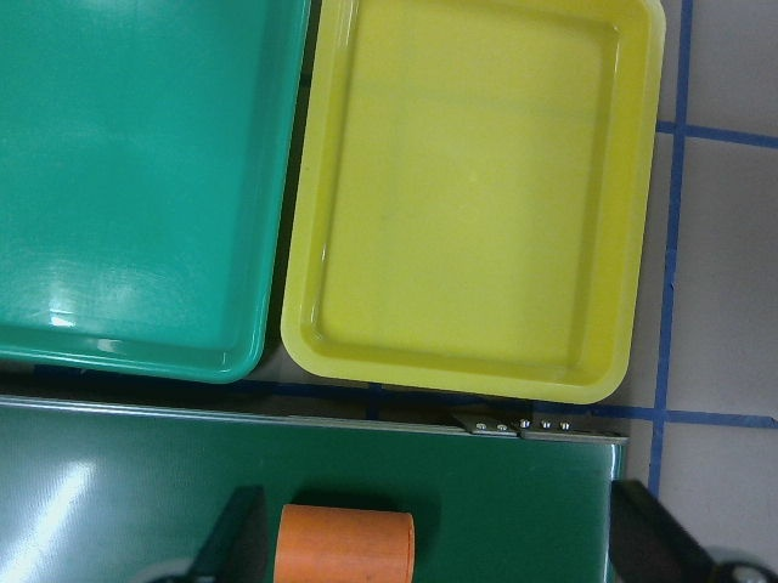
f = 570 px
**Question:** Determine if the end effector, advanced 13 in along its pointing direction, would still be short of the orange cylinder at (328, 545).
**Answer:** no

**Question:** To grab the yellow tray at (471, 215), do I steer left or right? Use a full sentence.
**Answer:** From the hand's current position, the yellow tray at (471, 215) is to the right.

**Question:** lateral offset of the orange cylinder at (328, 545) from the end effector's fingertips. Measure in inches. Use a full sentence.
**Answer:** The arm's lateral step to align the jaws with the orange cylinder at (328, 545) is 2.0 in to the left.

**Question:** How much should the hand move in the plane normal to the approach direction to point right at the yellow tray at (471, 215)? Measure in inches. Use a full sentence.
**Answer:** It's 2.0 in to the right and 3.4 in up in the gripper's frame.

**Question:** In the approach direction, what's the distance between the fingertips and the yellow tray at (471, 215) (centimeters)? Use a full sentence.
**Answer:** Projected onto the approach axis, the distance from the fingertips to the yellow tray at (471, 215) comes to 29.8 cm.

